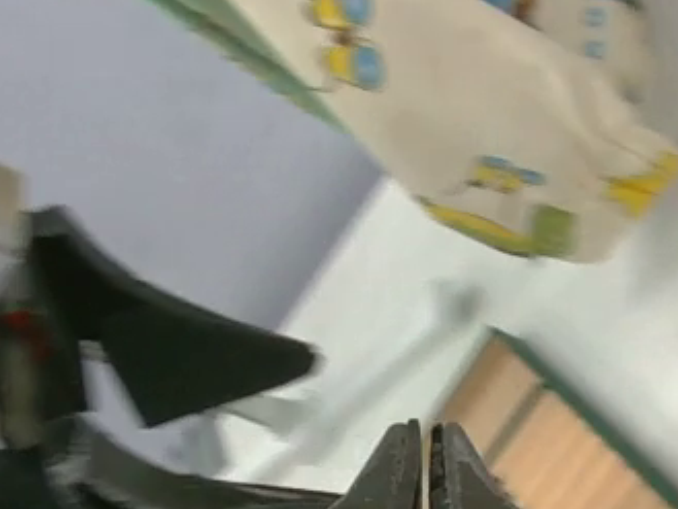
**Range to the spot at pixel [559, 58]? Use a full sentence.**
From the lens, the spot at pixel [559, 58] is about 13.7 inches away.

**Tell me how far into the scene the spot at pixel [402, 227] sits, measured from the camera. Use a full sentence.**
From the viewpoint of this photo, the spot at pixel [402, 227] is 29.2 inches away.

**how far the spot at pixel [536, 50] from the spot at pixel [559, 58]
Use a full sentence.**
Measured in 3D, the distance from the spot at pixel [536, 50] to the spot at pixel [559, 58] is 0.4 inches.

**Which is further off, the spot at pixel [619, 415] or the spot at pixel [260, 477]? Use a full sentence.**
Given the spot at pixel [619, 415] and the spot at pixel [260, 477], the farther one from the lens is the spot at pixel [260, 477].

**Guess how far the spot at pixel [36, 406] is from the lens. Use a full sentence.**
The spot at pixel [36, 406] appears at a camera distance of 10.4 inches.

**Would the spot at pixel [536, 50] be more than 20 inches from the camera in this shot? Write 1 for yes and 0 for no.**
0

